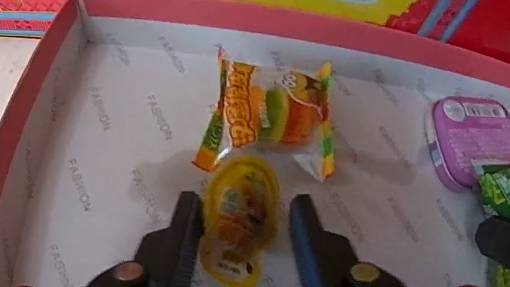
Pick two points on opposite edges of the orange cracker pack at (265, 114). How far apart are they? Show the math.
Actual size ≈ 4.4 cm
Endpoints: (214, 111), (328, 119)
Size in the image = √((328 - 214)² + (119 - 111)²) = 114 px
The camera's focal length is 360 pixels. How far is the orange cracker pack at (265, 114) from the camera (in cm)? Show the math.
Distance from the camera = focal length × actual size / size in the image = 360 × 4.4 / 114 = 13.9 cm
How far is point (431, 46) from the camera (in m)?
0.156
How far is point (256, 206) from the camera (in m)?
0.111
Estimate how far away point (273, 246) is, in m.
0.126
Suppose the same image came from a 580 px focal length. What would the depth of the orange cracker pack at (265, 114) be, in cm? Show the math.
Distance from the camera = focal length × actual size / size in the image = 580 × 4.4 / 114 = 22.4 cm
